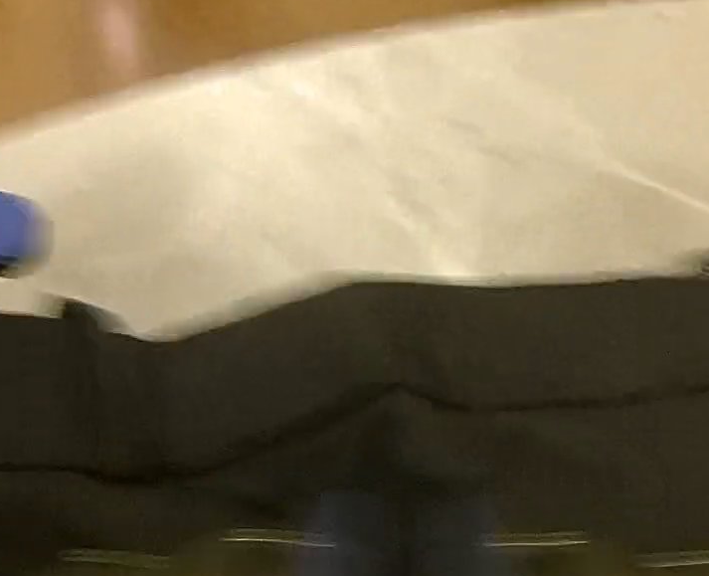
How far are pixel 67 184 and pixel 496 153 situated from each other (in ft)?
0.637

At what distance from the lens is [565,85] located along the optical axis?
0.385 m

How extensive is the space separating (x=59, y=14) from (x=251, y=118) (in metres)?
1.531

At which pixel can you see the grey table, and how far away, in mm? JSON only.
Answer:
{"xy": [500, 132], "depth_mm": 349}

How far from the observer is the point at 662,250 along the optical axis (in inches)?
11.12

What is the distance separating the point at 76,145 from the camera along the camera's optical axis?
331 millimetres

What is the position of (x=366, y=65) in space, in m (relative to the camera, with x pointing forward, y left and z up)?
(0.389, -0.005, 0.120)

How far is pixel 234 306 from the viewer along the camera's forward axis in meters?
0.261

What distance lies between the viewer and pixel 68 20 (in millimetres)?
1570

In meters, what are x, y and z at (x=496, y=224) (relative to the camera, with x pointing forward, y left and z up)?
(0.297, -0.057, 0.026)

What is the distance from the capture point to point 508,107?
0.366 m

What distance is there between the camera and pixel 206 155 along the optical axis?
329 millimetres

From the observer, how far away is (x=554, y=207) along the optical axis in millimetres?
306

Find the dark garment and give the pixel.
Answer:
[600, 431]
